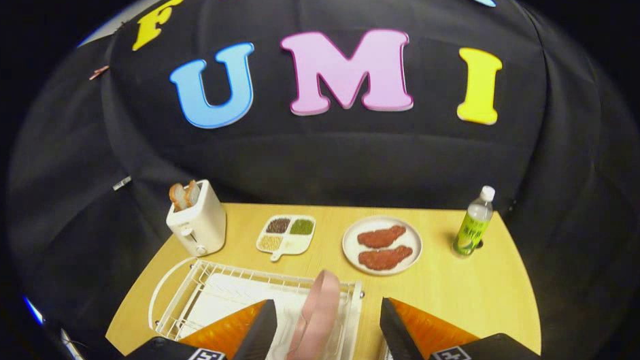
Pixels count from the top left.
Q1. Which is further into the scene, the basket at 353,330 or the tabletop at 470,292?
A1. the tabletop

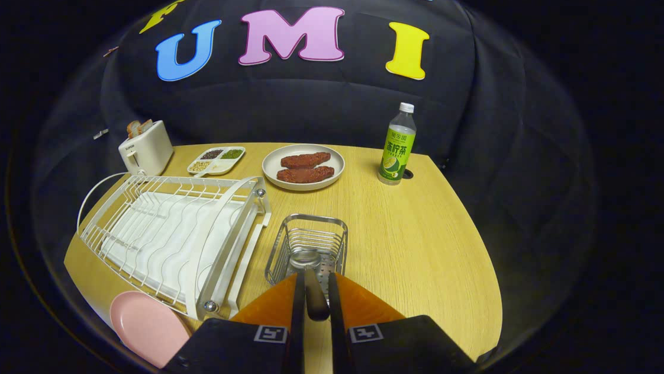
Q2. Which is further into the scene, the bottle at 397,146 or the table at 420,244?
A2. the bottle

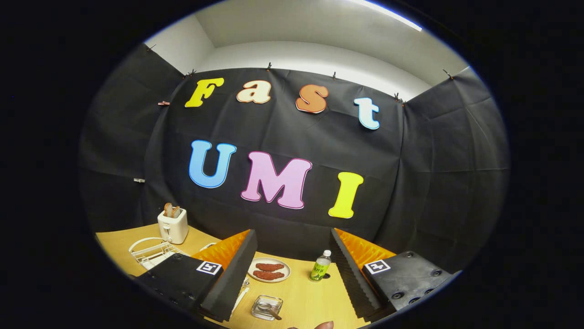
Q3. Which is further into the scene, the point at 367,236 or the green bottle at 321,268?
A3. the point at 367,236

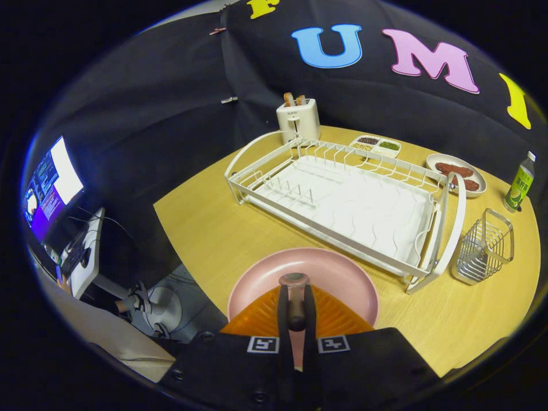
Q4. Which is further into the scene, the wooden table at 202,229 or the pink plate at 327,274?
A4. the wooden table

